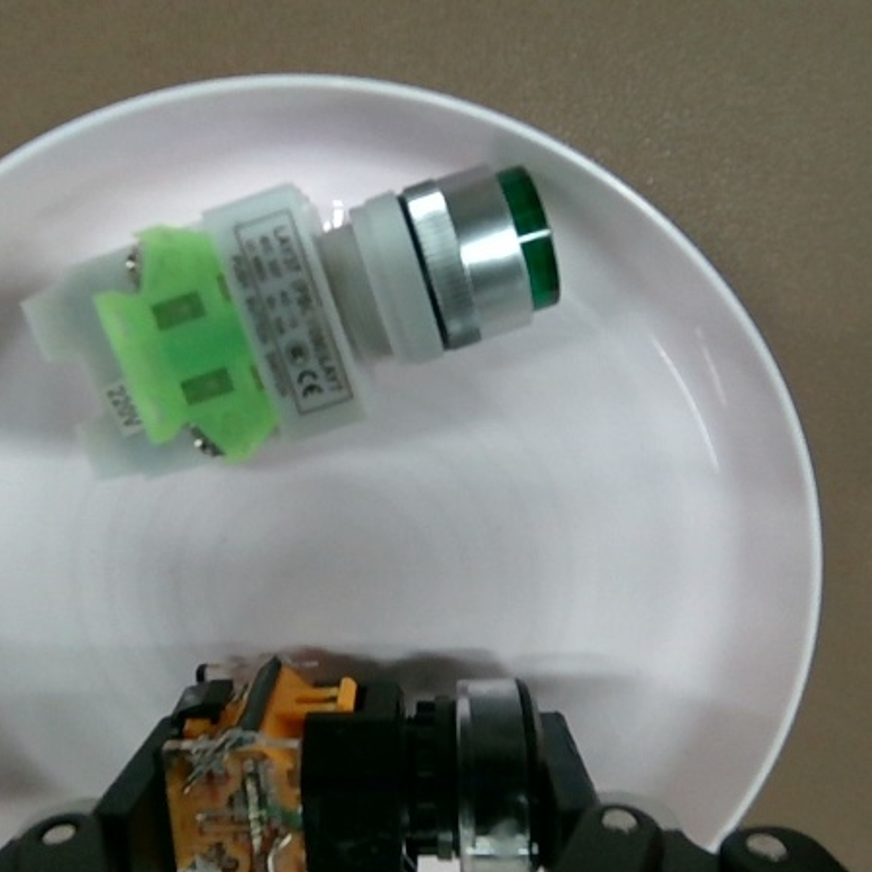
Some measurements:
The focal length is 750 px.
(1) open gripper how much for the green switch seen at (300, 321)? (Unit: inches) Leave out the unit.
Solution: 1.4
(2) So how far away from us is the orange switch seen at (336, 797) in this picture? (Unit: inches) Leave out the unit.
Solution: 4.9
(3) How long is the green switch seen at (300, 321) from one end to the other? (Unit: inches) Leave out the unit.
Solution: 3.0
